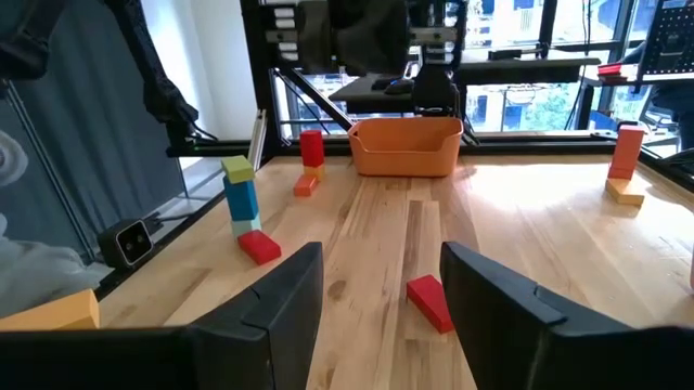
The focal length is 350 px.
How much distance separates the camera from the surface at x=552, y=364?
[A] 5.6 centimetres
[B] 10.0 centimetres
A
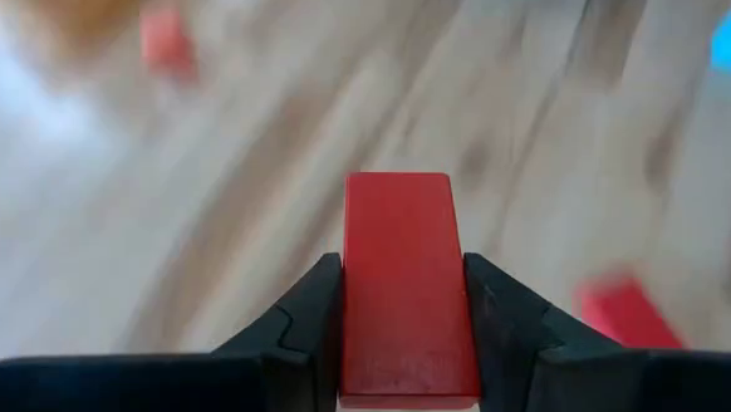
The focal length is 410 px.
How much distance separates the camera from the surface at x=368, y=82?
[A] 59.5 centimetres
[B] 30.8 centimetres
B
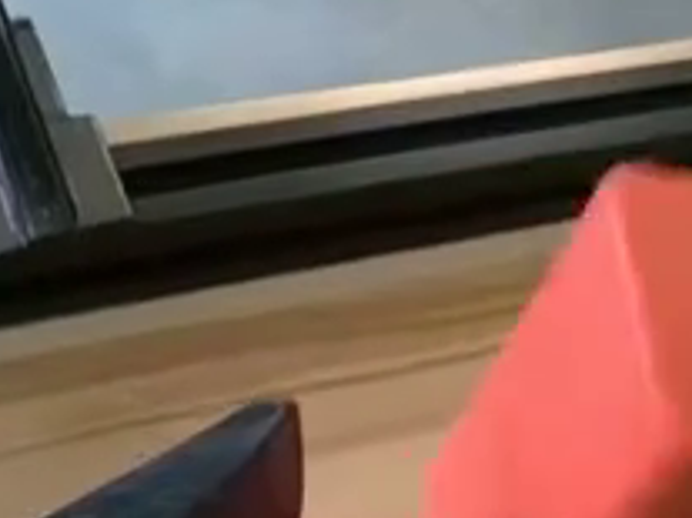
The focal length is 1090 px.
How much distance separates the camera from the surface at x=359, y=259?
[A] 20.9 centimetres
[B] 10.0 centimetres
A
